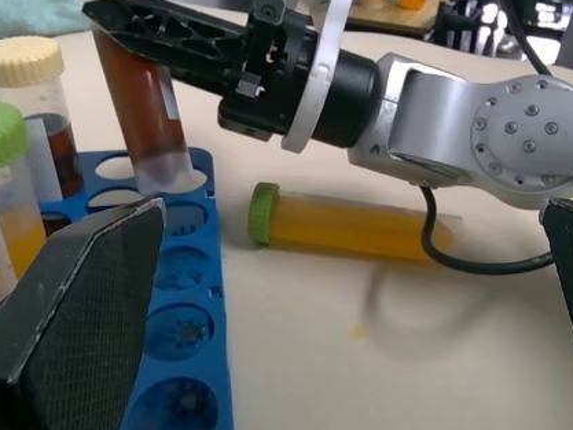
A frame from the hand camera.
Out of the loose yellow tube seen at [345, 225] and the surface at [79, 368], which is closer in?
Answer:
The surface at [79, 368]
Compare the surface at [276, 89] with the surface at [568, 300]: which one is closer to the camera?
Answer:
The surface at [568, 300]
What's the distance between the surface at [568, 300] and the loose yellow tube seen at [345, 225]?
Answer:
~20.7 cm
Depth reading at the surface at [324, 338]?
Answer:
~25.8 cm
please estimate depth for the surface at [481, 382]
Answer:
~23.8 cm
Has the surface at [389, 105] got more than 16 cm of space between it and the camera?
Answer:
Yes
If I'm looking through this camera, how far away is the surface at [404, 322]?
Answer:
~26.5 cm
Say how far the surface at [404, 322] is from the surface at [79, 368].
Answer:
~21.5 cm
